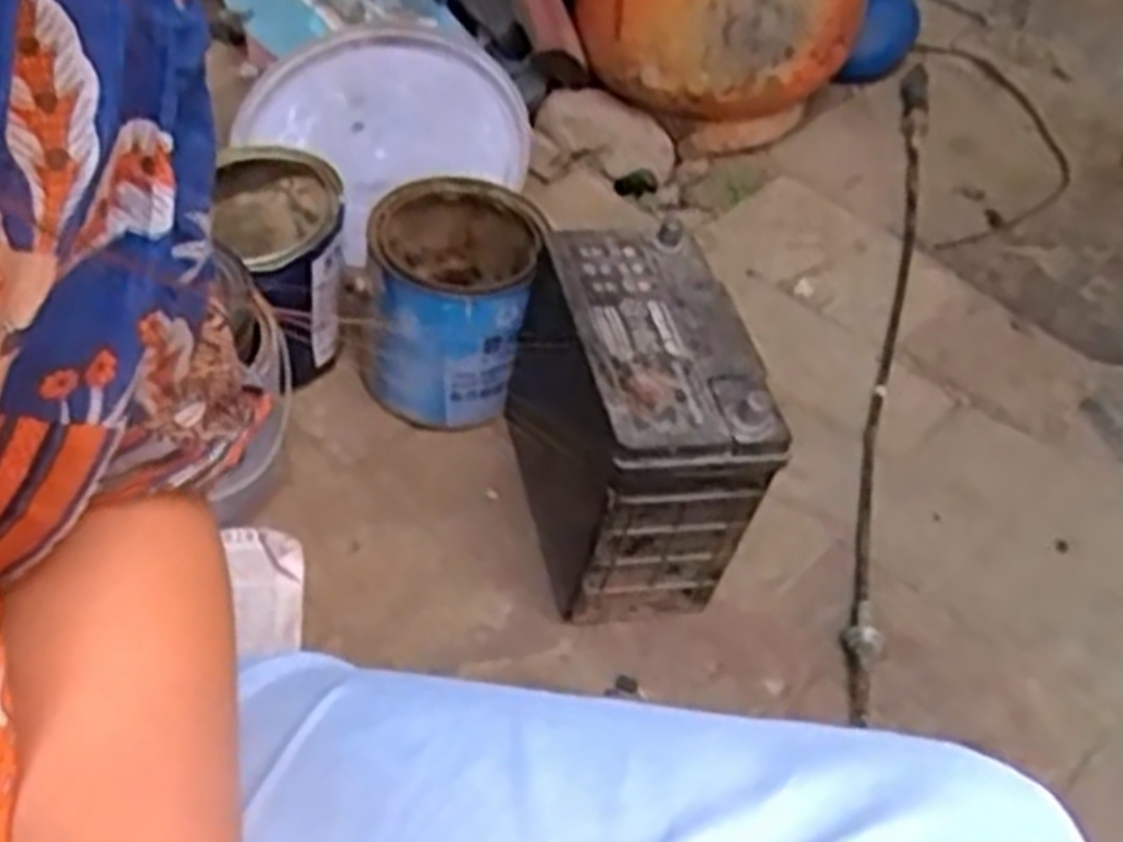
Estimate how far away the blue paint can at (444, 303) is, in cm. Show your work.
Edge pixels: (455, 175), (455, 430)
Real size ≈ 22.7 cm
Size in pixels = 430 − 175 = 255 px
Focal length ≈ 1170 px
Distance from the camera = focal length × real size ÷ size in pixels = 1170 × 22.7 ÷ 255 = 104.2 cm
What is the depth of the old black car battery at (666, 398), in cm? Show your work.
Edge pixels: (666, 219), (666, 612)
Real size ≈ 31.0 cm
Size in pixels = 612 − 219 = 393 px
Distance from the camera = focal length × real size ÷ size in pixels = 1170 × 31.0 ÷ 393 = 92.3 cm
